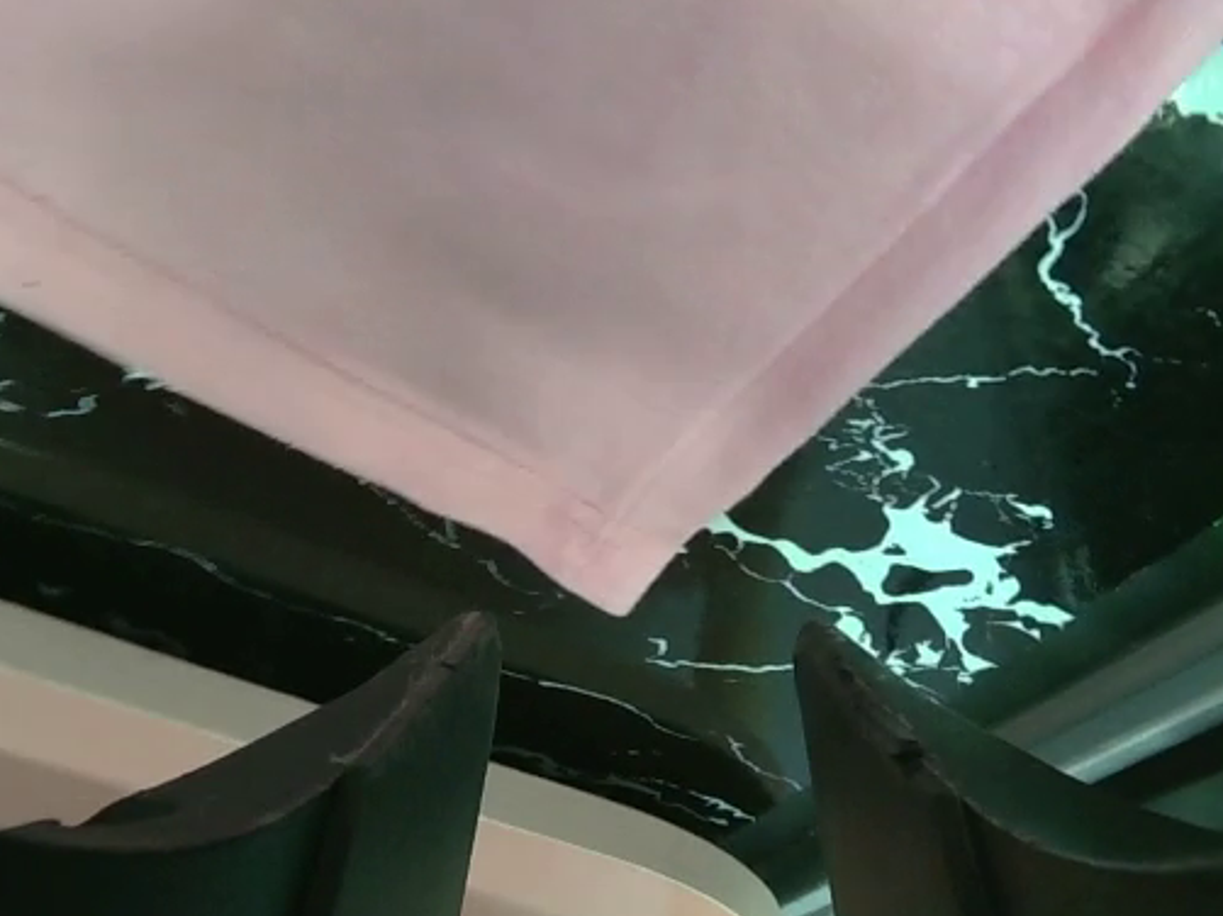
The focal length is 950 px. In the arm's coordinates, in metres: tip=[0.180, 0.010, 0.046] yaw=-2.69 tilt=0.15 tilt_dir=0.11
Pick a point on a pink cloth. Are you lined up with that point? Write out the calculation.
Pink cloth: pixel (534, 218)
Spot straight below the gripper: (677, 472)
Error right in the picture ≈ -0.022 m
Error up in the picture ≈ 0.051 m
Picture right, in the arm's axes = (cos(yaw), sin(yaw)) = (cos(-2.69), sin(-2.69)) = (-0.900, -0.436)
Picture up, in the arm's axes = (-sin(yaw), cos(yaw)) = (0.436, -0.900)
Move = error right * picture right + error up * picture up = -0.022 * (-0.900, -0.436) + 0.051 * (0.436, -0.900) = (0.042, -0.036) m
Goal = tip + move = (0.180, 0.010) + (0.042, -0.036) = (0.222, -0.026) m
Length of the move = sqrt(0.042^2 + (-0.036)^2) = 0.055 m
Lined up (within 0.02 m)? 0.055 >= 0.02, so no
